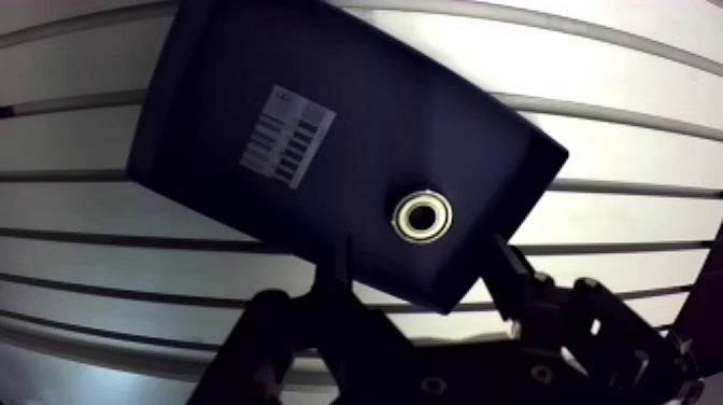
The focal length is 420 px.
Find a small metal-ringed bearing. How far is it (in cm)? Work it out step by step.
Position in the image: (423, 210)
Edges: (402, 237), (443, 196)
Span in pixels = sqrt((443 - 402)**2 + (237 - 196)**2) = 58 px
Physical span ~ 3.4 cm
Depth = focal length * physical span / span in pixels = 420 * 3.4 / 58 = 24.6 cm
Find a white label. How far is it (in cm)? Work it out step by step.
Position in the image: (295, 121)
Edges: (256, 123), (316, 152)
Span in pixels = sqrt((316 - 256)**2 + (152 - 123)**2) = 67 px
Physical span ~ 3.6 cm
Depth = focal length * physical span / span in pixels = 420 * 3.6 / 67 = 22.6 cm
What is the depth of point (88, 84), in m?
0.208
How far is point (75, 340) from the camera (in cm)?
31.3
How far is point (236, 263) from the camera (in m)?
0.268
